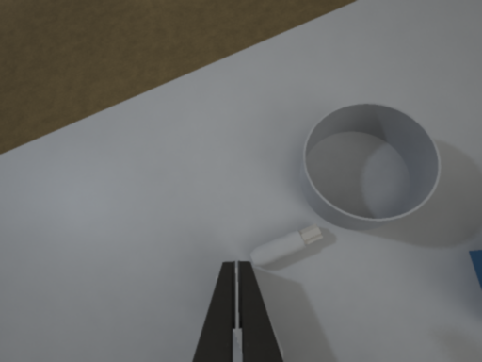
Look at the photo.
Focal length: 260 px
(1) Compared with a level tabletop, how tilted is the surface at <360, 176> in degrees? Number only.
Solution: 0
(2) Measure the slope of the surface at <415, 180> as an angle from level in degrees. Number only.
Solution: 90
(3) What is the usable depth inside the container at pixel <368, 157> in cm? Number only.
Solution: 4.1
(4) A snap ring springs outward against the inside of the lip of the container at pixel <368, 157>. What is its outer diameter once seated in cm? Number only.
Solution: 8.6
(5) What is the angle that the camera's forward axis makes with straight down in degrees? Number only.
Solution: 21
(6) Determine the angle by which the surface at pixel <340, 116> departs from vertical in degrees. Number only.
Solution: 0
